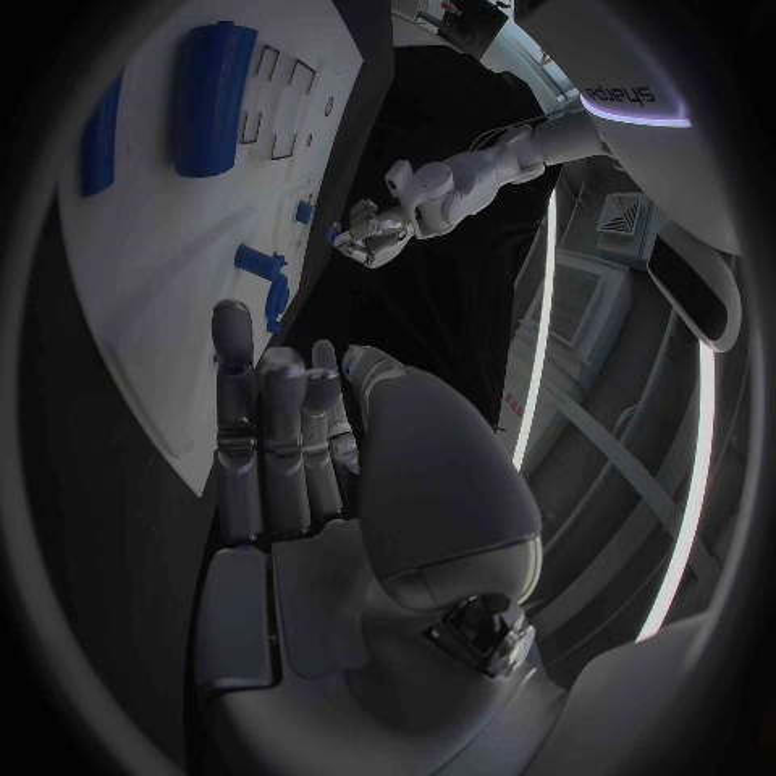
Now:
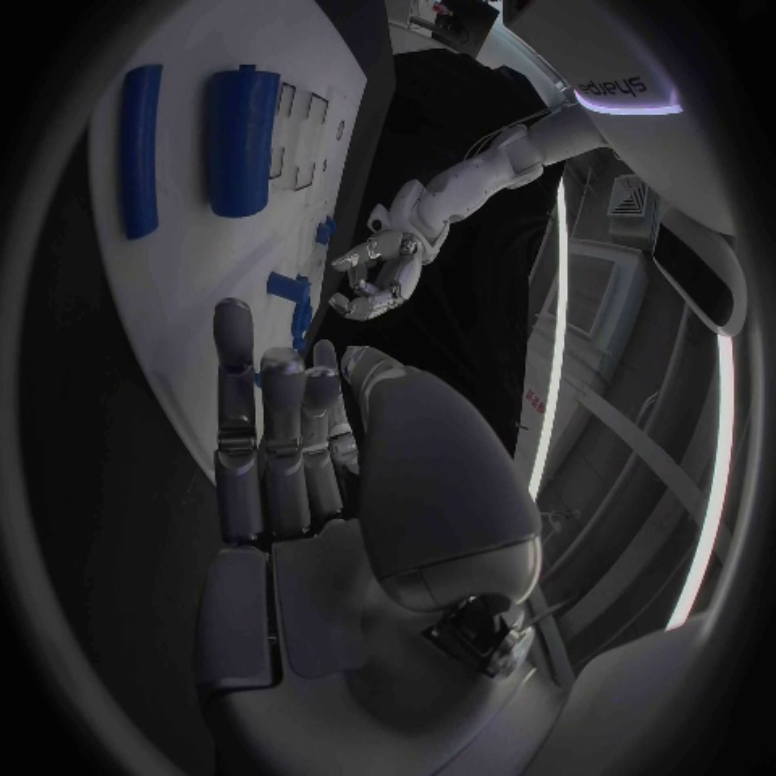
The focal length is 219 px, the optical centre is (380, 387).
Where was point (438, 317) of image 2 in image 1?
[421, 313]
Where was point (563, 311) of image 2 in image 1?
[547, 318]
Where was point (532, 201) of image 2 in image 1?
[523, 207]
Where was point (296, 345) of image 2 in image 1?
[270, 328]
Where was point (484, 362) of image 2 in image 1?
[464, 362]
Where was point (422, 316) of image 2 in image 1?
[405, 309]
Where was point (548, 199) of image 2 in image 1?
[540, 208]
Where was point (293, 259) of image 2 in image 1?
[268, 235]
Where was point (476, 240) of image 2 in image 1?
[464, 239]
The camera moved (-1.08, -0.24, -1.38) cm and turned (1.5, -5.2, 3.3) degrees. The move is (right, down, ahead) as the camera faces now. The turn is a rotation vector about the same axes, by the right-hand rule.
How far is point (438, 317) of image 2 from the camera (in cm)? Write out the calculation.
In image 1: (421, 313)
Lens distortion: too large to triangulate
Estimated depth ≈ 99.7 cm
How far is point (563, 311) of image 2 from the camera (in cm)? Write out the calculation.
In image 1: (547, 318)
Lens distortion: too large to triangulate
Estimated depth ≈ 135.5 cm
